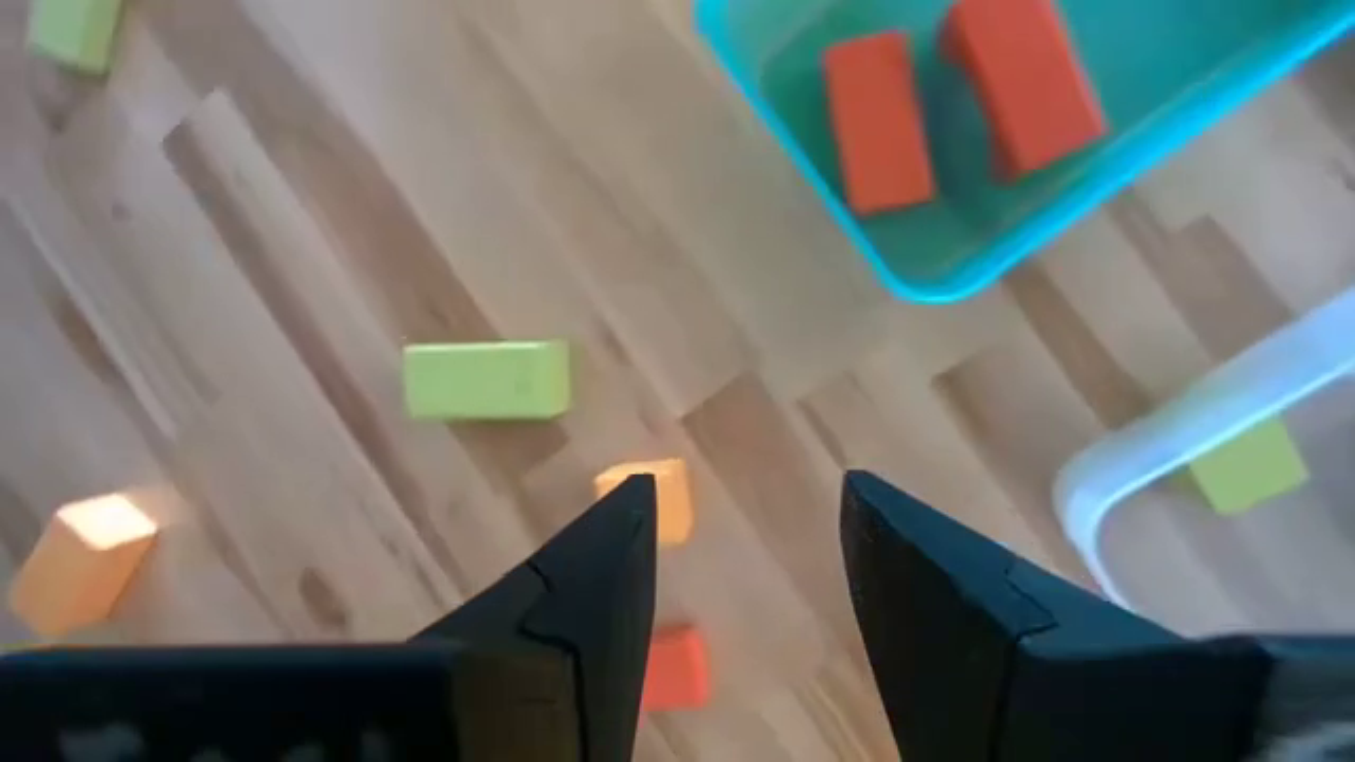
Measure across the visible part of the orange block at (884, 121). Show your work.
Physical size ≈ 2.9 cm
Endpoints: (835, 131), (919, 115)
Apparent size = √((919 − 835)² + (131 − 115)²) = 86 px
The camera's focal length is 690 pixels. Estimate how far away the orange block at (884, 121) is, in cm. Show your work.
Distance = focal length × physical size ÷ apparent size = 690 × 2.9 ÷ 86 = 23.3 cm
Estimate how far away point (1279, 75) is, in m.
0.236
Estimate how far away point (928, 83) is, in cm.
25.9
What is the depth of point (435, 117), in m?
0.298
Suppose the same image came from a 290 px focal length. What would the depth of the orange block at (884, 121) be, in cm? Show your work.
Distance = focal length × physical size ÷ apparent size = 290 × 2.9 ÷ 86 = 9.8 cm
